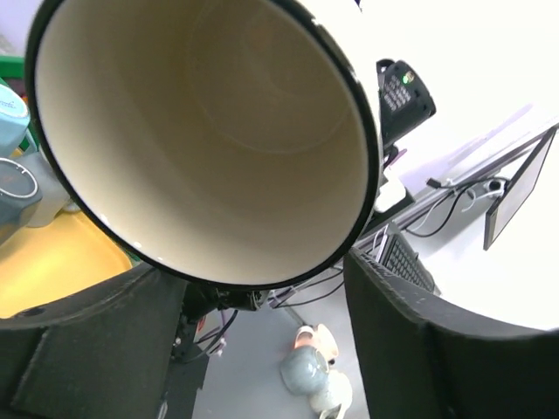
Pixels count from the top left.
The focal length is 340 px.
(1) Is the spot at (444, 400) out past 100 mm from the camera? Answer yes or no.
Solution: No
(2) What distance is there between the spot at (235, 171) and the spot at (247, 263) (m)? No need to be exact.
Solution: That's roughly 0.04 m.
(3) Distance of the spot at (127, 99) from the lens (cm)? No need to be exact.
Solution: Approximately 11 cm.
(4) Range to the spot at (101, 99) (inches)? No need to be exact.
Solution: 4 in from the camera.
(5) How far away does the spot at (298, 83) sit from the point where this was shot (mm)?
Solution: About 136 mm from the camera.
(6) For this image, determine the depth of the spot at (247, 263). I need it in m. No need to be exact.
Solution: That's 0.11 m.
